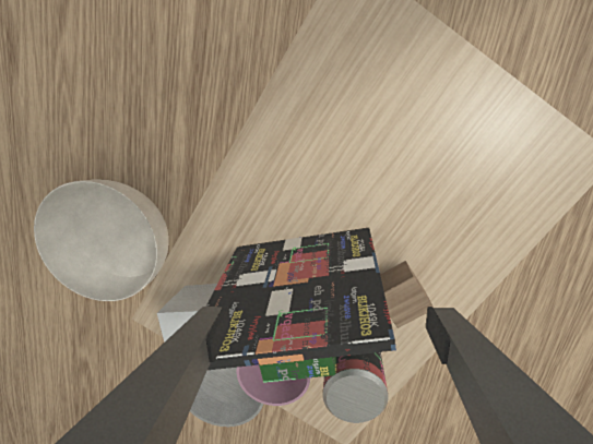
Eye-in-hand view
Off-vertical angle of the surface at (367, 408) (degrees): 90
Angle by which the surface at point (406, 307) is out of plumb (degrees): 90
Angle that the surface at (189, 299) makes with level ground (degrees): 90
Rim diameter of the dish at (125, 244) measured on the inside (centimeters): 14.5
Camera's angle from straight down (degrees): 17
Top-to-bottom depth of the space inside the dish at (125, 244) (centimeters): 4.5
